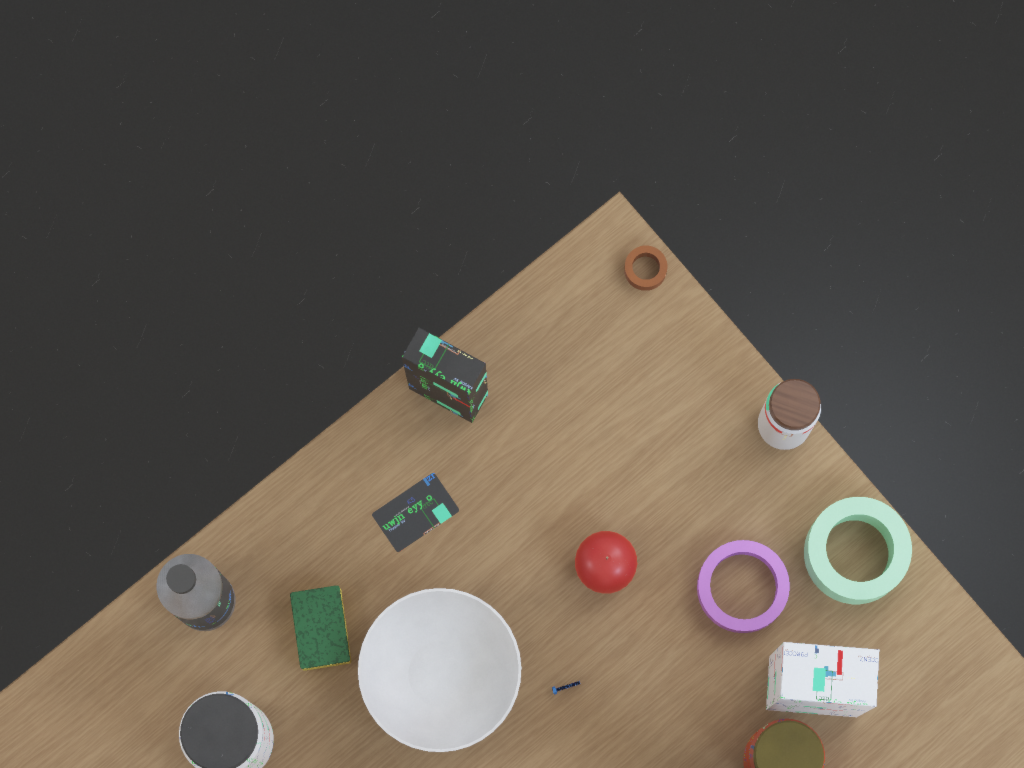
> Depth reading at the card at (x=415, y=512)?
~2.97 meters
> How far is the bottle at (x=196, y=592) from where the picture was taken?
~2.77 meters
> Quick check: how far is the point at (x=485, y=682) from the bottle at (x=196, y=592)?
~0.36 meters
